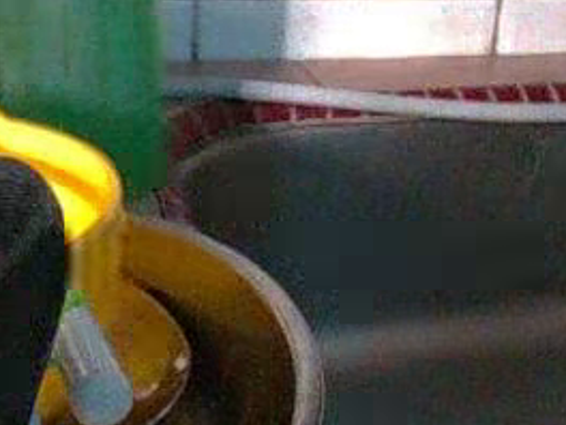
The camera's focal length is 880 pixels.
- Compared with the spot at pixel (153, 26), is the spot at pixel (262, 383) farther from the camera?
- nope
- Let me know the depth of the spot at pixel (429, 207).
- 47 cm
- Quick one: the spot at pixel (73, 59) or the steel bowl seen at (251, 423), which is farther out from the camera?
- the spot at pixel (73, 59)
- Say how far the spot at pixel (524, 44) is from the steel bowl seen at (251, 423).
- 42 cm
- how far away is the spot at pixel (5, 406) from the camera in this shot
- 8 cm
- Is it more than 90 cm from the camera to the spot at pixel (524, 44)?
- nope
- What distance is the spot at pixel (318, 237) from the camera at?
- 45 cm
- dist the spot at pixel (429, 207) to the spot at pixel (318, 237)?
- 6 cm
